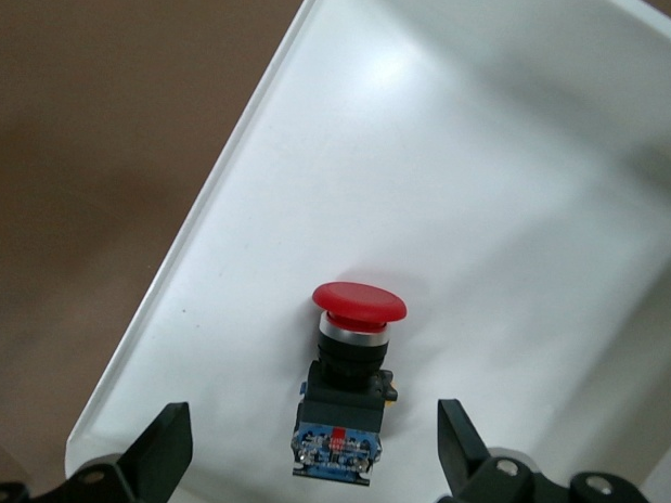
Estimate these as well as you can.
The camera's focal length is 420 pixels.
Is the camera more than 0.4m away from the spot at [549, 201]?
No

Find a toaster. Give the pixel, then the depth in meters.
I can't answer that: there isn't a toaster in the photo.

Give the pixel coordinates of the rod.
I can't see the rod here.

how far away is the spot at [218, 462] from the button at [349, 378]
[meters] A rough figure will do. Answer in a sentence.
Going straight from the button at [349, 378] to the spot at [218, 462] covers 0.10m.

